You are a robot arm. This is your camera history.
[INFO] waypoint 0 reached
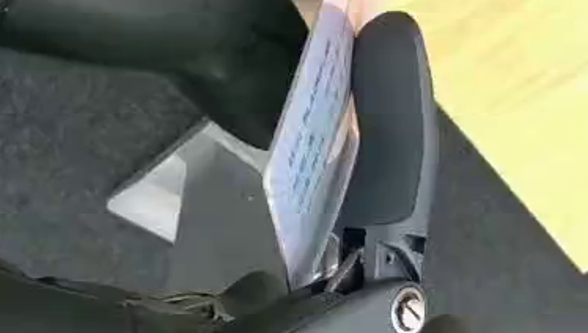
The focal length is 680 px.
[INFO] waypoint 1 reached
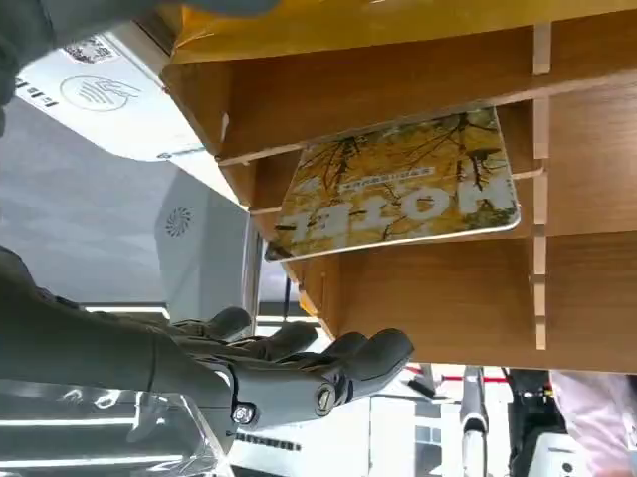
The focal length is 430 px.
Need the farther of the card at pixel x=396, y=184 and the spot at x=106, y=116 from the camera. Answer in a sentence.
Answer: Given the card at pixel x=396, y=184 and the spot at x=106, y=116, the farther one from the lens is the spot at x=106, y=116.
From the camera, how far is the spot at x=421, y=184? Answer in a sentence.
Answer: The range from the camera to the spot at x=421, y=184 is 0.10 metres.
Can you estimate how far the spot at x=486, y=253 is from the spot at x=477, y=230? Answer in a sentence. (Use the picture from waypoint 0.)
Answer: The 3D distance between the spot at x=477, y=230 and the spot at x=486, y=253 comes to 0.13 metres.
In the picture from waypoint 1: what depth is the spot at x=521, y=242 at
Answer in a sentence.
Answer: As far as I can tell, the spot at x=521, y=242 is 0.22 metres from the camera.
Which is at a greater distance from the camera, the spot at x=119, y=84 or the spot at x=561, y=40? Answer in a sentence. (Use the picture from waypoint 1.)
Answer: Of the spot at x=119, y=84 and the spot at x=561, y=40, the more remote from the camera is the spot at x=119, y=84.
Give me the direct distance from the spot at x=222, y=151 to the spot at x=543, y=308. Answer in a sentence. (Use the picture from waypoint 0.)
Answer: The Euclidean distance from the spot at x=222, y=151 to the spot at x=543, y=308 measures 1.40 metres.
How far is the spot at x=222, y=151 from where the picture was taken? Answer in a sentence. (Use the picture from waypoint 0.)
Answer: The scene depth at the spot at x=222, y=151 is 1.31 metres.
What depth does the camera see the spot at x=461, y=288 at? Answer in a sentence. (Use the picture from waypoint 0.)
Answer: In camera coordinates, the spot at x=461, y=288 has a depth of 1.98 metres.
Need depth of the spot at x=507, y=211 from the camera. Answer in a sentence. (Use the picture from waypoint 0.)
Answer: The camera sees the spot at x=507, y=211 at a depth of 1.74 metres.
